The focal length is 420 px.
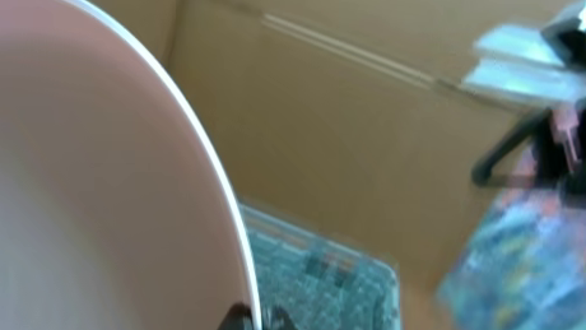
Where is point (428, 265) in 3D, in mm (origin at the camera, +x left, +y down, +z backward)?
(-301, 225, -944)

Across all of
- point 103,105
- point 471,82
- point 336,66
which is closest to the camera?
point 103,105

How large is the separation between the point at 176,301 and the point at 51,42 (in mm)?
79

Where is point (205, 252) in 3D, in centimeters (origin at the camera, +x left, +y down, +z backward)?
(2.3, 2.3, -10.4)

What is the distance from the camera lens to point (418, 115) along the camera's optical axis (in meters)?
0.859

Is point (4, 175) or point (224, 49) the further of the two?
point (224, 49)

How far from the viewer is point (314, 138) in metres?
0.922

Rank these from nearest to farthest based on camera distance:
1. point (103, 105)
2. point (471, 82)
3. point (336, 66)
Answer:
point (103, 105) → point (471, 82) → point (336, 66)

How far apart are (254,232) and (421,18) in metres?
0.520

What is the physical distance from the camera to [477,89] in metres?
0.819

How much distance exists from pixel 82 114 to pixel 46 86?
0.045 feet

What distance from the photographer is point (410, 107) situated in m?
0.857

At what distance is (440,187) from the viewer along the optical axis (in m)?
0.890

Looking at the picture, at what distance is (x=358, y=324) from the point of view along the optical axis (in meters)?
0.730

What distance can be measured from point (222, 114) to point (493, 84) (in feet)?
1.821

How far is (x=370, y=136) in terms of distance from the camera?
2.931 ft

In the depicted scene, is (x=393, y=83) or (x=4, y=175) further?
(x=393, y=83)

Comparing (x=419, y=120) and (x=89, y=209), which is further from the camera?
(x=419, y=120)

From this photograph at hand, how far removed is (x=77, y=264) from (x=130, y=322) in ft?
0.084

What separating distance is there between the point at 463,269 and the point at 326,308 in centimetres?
36.5

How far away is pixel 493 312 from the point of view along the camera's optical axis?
0.859 metres

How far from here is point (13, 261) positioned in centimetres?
12.4

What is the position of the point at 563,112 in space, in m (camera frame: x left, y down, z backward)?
(-0.194, -0.037, -0.315)
